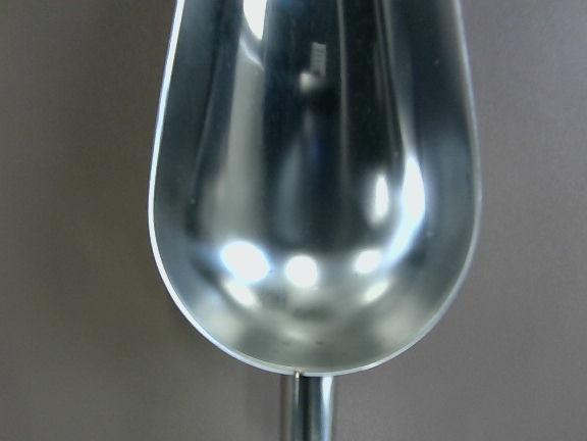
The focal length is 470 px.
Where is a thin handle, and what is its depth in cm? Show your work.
Position in the image: (307, 397)
Opposite edges: (282, 431), (332, 432)
Span in pixels = √((332 − 282)² + (432 − 431)²) = 50 px
True span ≈ 2.1 cm
Distance = focal length × true span / span in pixels = 470 × 2.1 / 50 = 19.7 cm
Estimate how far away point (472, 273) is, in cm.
18.7
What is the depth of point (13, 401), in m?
0.206
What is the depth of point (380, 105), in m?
0.153
